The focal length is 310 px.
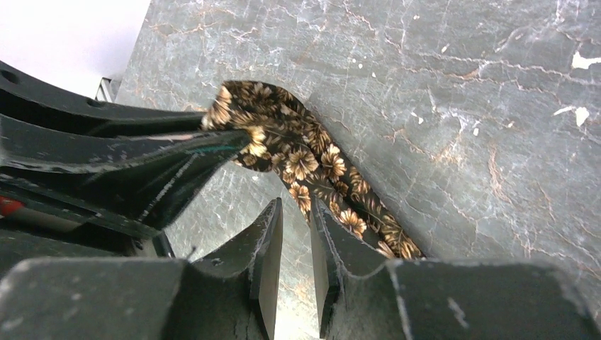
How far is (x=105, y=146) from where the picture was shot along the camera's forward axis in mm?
134

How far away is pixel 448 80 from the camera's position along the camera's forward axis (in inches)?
6.94

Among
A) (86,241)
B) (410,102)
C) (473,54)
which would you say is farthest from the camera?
(410,102)

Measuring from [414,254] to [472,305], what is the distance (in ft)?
0.518

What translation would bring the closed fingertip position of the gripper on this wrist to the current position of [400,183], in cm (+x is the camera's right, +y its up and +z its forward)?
(6.5, 0.9, 4.1)

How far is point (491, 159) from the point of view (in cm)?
16.0

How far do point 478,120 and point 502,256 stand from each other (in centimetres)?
7.1

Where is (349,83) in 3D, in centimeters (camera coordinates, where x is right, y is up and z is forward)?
(3.7, 6.3, 22.0)

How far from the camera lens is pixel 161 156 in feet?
0.512

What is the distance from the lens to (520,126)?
0.501 feet

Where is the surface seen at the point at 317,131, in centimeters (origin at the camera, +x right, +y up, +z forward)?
(1.4, 2.9, 22.8)

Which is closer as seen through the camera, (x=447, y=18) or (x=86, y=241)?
(x=86, y=241)

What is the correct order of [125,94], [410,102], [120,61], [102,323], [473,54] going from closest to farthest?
[102,323]
[473,54]
[410,102]
[125,94]
[120,61]

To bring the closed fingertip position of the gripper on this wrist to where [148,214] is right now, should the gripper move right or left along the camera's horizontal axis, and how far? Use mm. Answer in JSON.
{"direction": "left", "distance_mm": 82}

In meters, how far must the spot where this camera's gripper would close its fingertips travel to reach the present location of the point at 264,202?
0.123

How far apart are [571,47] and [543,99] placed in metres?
0.025

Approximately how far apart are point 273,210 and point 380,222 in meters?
0.092

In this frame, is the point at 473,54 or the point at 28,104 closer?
the point at 28,104

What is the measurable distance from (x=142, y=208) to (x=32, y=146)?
64 millimetres

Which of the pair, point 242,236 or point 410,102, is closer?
point 242,236

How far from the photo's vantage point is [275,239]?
108mm

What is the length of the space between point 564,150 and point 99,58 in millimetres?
655

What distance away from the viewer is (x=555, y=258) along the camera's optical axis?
141 millimetres

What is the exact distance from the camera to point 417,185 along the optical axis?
184 mm

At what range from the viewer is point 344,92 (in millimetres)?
222

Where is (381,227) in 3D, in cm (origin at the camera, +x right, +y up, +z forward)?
(5.2, -3.5, 19.1)

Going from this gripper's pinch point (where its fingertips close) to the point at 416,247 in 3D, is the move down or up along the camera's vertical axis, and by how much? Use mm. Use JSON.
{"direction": "down", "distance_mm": 28}
